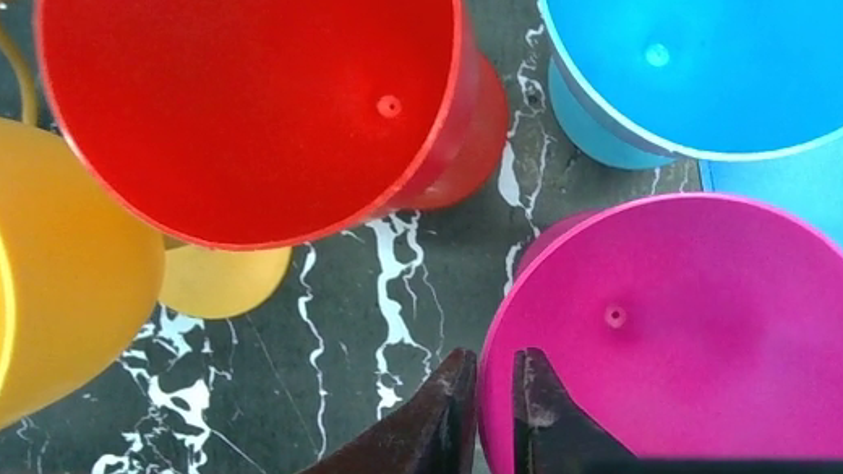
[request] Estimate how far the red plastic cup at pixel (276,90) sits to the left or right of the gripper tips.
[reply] Left 6 cm
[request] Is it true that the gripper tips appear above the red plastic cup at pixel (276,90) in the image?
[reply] No
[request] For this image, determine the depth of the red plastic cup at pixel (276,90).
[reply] About 20 cm
